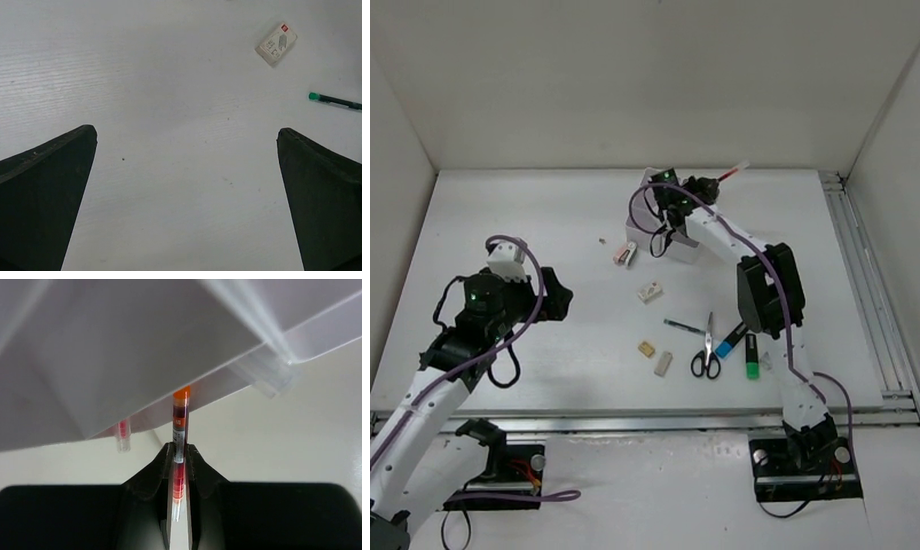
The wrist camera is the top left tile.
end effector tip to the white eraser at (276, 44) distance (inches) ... 11
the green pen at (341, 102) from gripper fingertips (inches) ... 13
